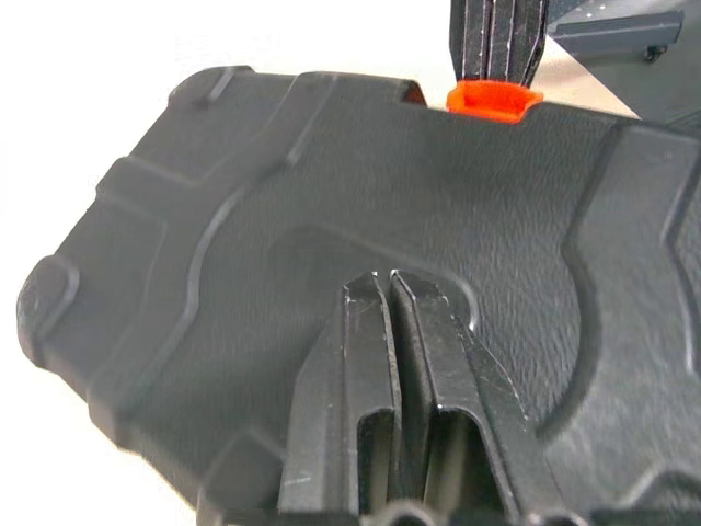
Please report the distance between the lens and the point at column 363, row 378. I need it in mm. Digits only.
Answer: 63
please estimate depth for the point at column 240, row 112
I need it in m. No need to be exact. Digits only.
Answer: 0.20
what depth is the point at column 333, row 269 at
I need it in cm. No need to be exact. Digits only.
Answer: 14
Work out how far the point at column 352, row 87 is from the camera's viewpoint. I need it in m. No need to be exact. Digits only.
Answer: 0.15
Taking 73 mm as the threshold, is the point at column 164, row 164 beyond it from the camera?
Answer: yes
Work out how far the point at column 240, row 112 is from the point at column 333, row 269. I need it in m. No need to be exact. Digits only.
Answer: 0.11
